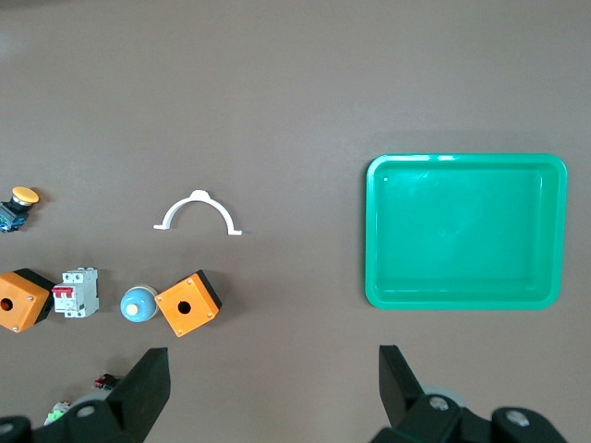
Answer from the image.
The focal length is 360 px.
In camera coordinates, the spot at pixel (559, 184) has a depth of 58.1 centimetres.
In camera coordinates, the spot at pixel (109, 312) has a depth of 65.0 centimetres.
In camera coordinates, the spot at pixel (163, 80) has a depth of 60.9 centimetres.
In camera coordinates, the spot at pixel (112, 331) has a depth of 65.3 centimetres.
